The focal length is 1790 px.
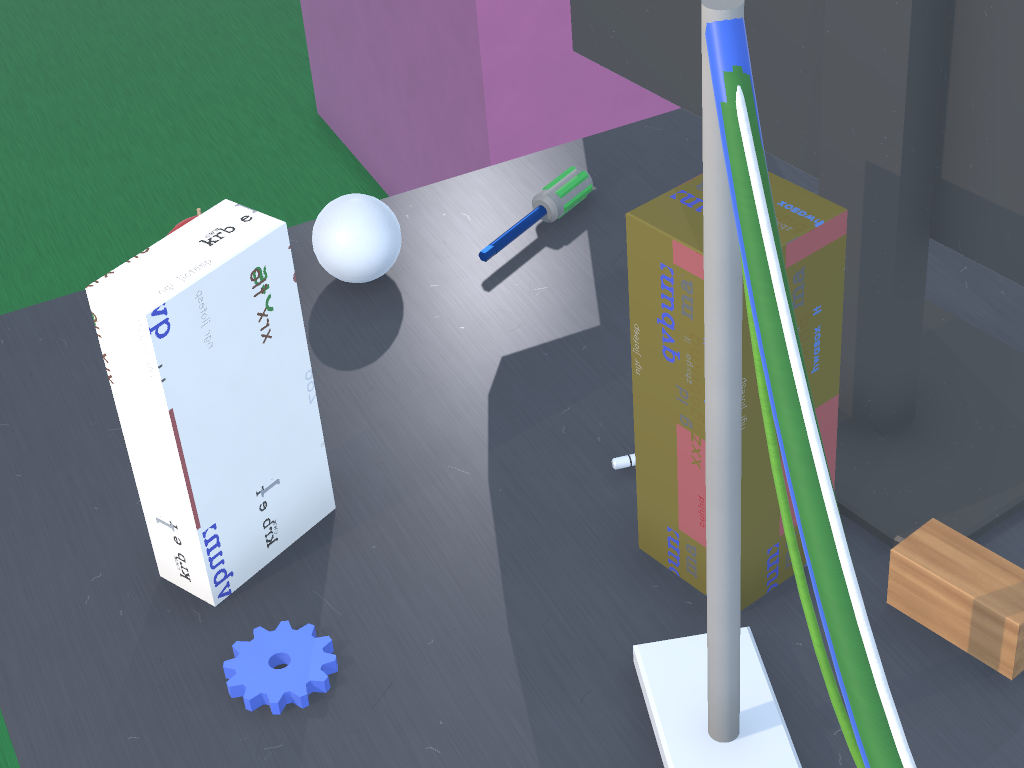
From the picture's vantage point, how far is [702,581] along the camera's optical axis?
0.898 m

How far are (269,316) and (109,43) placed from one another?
2615 mm

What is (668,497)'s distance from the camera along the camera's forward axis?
88.8 centimetres

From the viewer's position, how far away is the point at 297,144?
2.985 meters

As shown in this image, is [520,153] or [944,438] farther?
[520,153]

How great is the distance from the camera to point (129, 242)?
109.29 inches

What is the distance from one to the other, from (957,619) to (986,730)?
0.187ft

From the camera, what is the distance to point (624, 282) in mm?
1131

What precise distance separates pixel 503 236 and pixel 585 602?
0.327 m

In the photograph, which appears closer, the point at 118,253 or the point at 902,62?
the point at 902,62

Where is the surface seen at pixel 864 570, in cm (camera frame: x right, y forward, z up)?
(17.8, 90.9, -9.4)

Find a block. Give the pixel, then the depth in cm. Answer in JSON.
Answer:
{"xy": [961, 594], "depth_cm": 84.2}

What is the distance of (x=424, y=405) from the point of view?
1045 millimetres

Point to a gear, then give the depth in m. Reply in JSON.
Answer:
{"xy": [286, 681], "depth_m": 0.865}

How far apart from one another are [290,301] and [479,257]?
0.277 metres

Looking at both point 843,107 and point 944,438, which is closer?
point 843,107

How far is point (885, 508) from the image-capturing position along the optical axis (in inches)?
36.61

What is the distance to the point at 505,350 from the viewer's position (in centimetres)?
108.2

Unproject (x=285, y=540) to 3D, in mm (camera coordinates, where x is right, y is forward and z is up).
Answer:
(-120, 950, -83)
